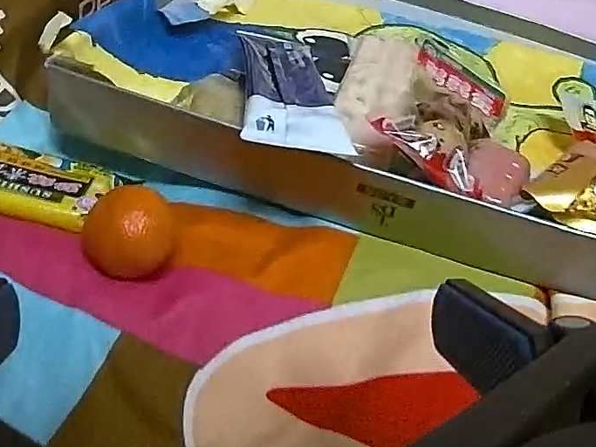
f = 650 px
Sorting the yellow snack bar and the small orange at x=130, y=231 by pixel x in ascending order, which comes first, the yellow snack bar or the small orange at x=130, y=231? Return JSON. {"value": "the yellow snack bar"}
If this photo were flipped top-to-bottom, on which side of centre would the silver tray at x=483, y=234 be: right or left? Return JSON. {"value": "right"}
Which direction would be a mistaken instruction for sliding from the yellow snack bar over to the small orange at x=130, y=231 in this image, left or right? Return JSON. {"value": "left"}
